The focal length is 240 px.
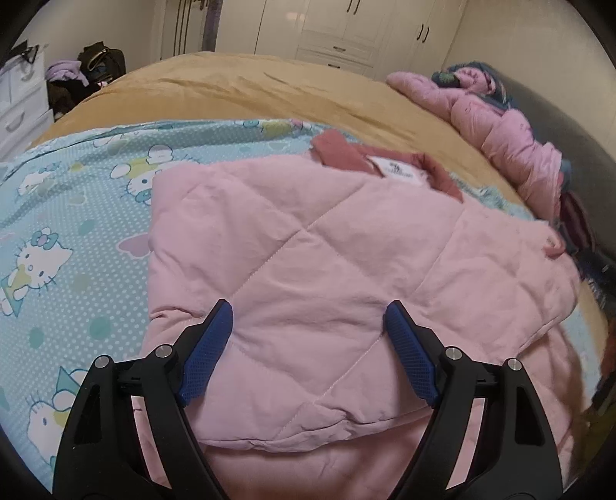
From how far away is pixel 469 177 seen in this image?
18.76 inches

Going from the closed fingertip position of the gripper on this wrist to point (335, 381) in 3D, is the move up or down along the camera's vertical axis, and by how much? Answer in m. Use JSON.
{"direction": "down", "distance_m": 0.023}

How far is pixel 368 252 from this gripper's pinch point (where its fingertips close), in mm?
46

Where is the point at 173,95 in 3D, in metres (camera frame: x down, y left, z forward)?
(-0.342, 0.306, 0.396)

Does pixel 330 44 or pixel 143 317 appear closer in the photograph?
pixel 143 317

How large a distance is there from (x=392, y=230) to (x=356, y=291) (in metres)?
0.050

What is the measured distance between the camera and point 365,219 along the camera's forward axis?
0.144 meters

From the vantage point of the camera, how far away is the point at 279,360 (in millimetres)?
92

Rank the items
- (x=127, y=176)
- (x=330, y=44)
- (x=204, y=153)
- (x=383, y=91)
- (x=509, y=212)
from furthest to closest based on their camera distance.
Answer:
(x=330, y=44) > (x=383, y=91) > (x=509, y=212) > (x=204, y=153) > (x=127, y=176)

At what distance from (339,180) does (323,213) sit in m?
0.036

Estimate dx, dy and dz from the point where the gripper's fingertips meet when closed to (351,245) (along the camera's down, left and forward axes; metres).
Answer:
(-0.035, -0.025, 0.002)

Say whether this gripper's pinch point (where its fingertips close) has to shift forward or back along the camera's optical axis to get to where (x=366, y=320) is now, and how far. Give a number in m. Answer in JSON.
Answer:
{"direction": "back", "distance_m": 0.024}

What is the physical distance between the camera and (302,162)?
0.177m

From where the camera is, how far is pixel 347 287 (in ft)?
0.378

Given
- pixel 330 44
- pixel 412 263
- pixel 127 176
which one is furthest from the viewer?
pixel 330 44

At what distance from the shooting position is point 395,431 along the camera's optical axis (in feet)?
0.287

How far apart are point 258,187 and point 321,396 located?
12.4cm

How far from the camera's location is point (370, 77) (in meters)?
1.964

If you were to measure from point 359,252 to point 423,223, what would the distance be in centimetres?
5.8

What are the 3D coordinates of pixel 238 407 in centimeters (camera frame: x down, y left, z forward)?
(6.4, 2.7, 7.5)

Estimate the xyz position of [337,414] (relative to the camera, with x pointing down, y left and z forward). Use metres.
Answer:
(0.069, -0.012, 0.078)

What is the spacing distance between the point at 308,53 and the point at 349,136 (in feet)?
7.043

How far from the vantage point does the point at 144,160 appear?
0.768 feet

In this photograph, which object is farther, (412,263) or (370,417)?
(412,263)

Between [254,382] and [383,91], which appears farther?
[383,91]

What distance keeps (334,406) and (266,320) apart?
0.049m

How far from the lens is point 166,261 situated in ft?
0.362
